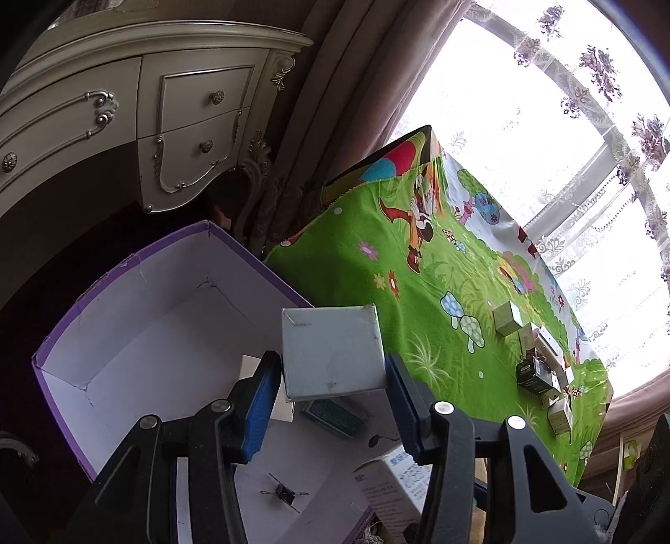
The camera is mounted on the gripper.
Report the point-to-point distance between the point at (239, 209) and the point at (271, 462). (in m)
0.729
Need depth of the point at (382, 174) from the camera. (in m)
0.311
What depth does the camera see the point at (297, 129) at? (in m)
0.543
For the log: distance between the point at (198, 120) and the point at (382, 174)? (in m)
0.342
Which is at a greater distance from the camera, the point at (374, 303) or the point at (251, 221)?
point at (251, 221)
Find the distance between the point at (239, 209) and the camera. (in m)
0.765
